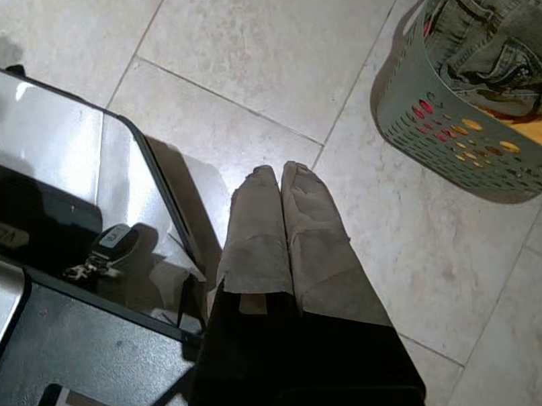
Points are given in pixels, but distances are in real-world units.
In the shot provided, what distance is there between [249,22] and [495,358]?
2.072 ft

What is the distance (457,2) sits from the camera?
54.6 cm

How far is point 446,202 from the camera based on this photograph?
67.3 centimetres

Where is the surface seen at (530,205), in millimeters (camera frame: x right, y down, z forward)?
(387, 2, 672)

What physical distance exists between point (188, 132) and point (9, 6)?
14.75 inches

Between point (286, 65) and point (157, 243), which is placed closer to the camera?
point (157, 243)

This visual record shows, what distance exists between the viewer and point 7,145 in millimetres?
425

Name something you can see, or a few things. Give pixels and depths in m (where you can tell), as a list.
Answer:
- grey garment (524, 27): 0.504 m
- key fob (114, 245)

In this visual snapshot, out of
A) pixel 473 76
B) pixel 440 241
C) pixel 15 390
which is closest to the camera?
pixel 15 390

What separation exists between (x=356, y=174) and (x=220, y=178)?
208 mm

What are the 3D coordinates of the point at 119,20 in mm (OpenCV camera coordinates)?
(-247, -298, 688)

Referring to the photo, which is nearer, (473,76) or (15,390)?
(15,390)

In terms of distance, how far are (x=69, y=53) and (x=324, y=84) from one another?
0.415 m

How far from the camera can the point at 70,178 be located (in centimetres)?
42.5

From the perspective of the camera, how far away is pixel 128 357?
22.3 cm

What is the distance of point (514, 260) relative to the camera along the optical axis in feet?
2.195

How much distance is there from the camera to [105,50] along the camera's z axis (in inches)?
27.00

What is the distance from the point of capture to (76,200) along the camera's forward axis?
42.5 cm
